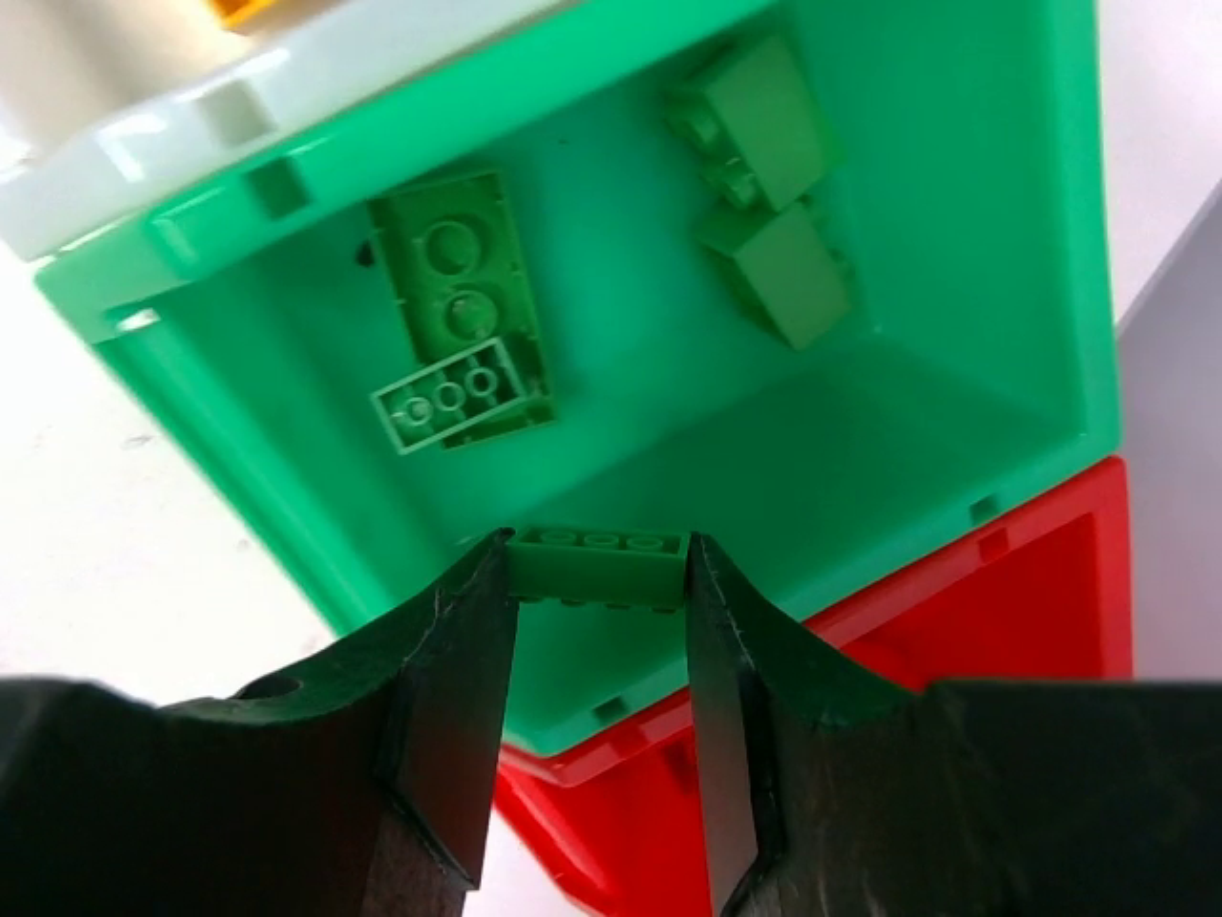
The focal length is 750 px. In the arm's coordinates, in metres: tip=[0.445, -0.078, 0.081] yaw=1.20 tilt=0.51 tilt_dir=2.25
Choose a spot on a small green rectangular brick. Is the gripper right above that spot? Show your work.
Small green rectangular brick: at (569, 564)
Spot straight below the gripper: (599, 547)
Error right in the image ~ -0.008 m
Error up in the image ~ 0.004 m
Image right, in the arm's axes = (cos(yaw), sin(yaw)) = (cos(1.20), sin(1.20)) = (0.362, 0.932)
Image up, in the arm's axes = (-sin(yaw), cos(yaw)) = (-0.932, 0.362)
Move = error right * image right + error up * image up = -0.008 * (0.362, 0.932) + 0.004 * (-0.932, 0.362) = (-0.007, -0.006) m
New position = tip + move = (0.445, -0.078) + (-0.007, -0.006) = (0.438, -0.084) m
Distance to move = sqrt((-0.007)**2 + (-0.006)**2) = 0.009 m
Lined up (within 0.02 m)? 0.009 < 0.02, so yes
